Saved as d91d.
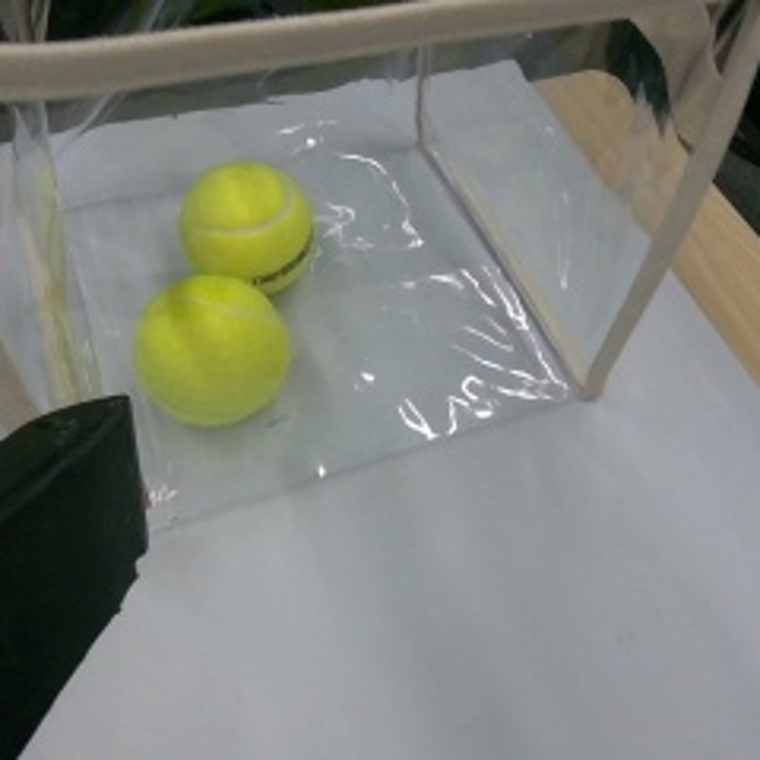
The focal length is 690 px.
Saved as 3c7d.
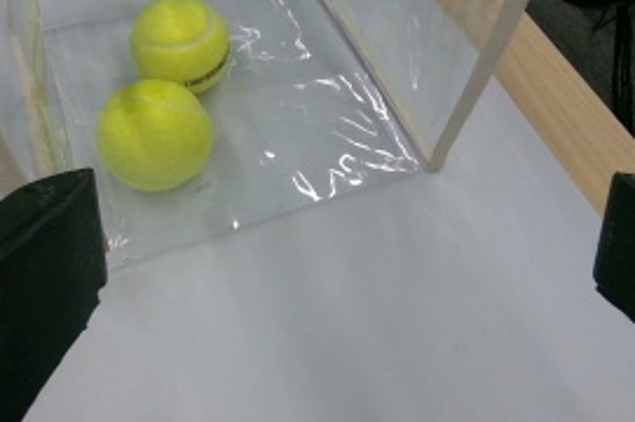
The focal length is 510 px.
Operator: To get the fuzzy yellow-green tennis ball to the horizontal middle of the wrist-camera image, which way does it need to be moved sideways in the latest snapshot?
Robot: right
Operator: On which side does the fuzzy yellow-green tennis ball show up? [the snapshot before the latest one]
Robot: left
